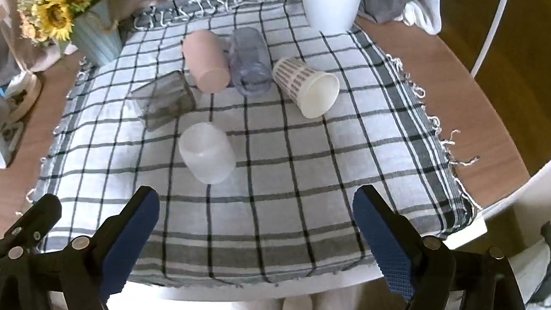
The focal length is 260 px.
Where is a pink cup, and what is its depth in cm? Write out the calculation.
Location: (205, 60)
Edges: (188, 68), (224, 55)
Size in the image = sqrt((224 - 188)^2 + (68 - 55)^2) = 38 px
True size: about 6.5 cm
Distance = focal length * true size / size in the image = 260 * 6.5 / 38 = 44.5 cm
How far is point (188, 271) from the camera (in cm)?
26.6
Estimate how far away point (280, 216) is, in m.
0.299
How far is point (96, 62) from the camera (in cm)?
55.9
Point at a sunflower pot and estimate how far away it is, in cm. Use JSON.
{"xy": [95, 34], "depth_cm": 49.4}
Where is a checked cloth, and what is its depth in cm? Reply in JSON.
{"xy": [278, 219], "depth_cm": 29.7}
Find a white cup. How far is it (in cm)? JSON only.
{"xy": [205, 150], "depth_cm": 29.9}
